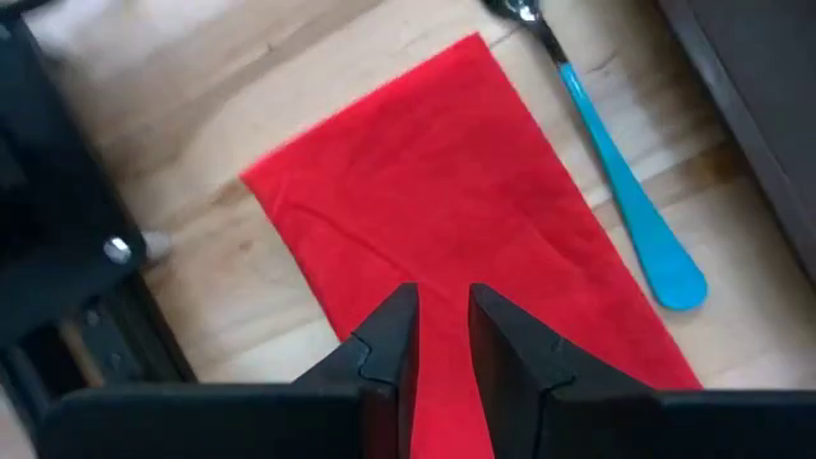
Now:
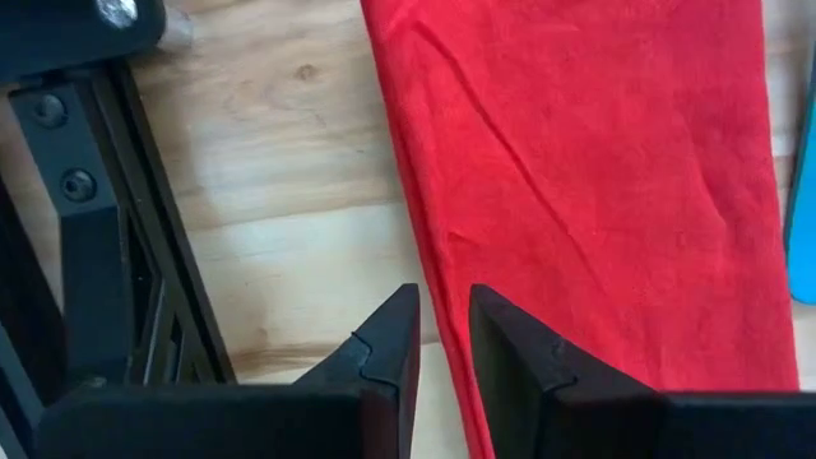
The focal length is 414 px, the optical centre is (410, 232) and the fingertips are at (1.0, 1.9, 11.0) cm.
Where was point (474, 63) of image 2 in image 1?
[342, 213]
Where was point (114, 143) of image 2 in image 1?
[133, 330]
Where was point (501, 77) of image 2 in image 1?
[364, 215]
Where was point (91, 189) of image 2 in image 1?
[121, 363]
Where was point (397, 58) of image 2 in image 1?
[285, 228]
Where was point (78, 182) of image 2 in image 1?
[114, 362]
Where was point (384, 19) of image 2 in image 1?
[271, 206]
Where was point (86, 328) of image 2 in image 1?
out of view
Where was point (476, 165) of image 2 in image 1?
[364, 278]
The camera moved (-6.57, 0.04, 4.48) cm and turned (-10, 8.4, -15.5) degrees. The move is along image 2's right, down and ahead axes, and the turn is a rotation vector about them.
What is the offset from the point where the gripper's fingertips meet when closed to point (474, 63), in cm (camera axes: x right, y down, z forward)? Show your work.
Match in image 1: (342, 213)
Lens distortion: small
Without the rotation = (342, 213) rotated by (10, -8.4, 15.5) degrees = (294, 111)
Shift in x = 294 - 474 = -180 px
Pixels from centre = 294 - 410 = -116 px
Depth = (focal length * move right - pixels from centre * move ahead) / shift = (414 * (-6.57) - (-116) * 4.48) / (-180) = (-2719.98 - (-519.68)) / (-180) = -2200.3 / (-180) = 12.2 cm
Right of the camera = (x - centre x) * depth / focal length = (474 - 410) * 12.2 / 414 = 1.9 cm
Down from the camera = (y - centre y) * depth / focal length = (63 - 232) * 12.2 / 414 = -5.0 cm
Offset = (right, down, depth) - fingertips = (1.9, -5.0, 12.2) - (1.0, 1.9, 11.0) = (0.9, -6.9, 1.2) cm
Would closing now pinch that exact spot? no
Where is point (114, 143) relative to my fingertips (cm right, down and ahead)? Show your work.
Match in image 1: (133, 330)
Lens distortion: small
Without the rotation = (133, 330) rotated by (10, -8.4, 15.5) degrees = (30, 170)
Shift in x = 30 - 114 = -84 px
Pixels from centre = 30 - 410 = -380 px
Depth = (focal length * move right - pixels from centre * move ahead) / shift = (414 * (-6.57) - (-380) * 4.48) / (-84) = (-2719.98 - (-1702.4)) / (-84) = -1017.58 / (-84) = 12.1 cm
Right of the camera: about -8.8 cm
Down from the camera: about -2.7 cm
Offset = (right, down, depth) - fingertips = (-8.8, -2.7, 12.1) - (1.0, 1.9, 11.0) = (-9.8, -4.6, 1.1) cm
Would closing now pinch that exact spot? no
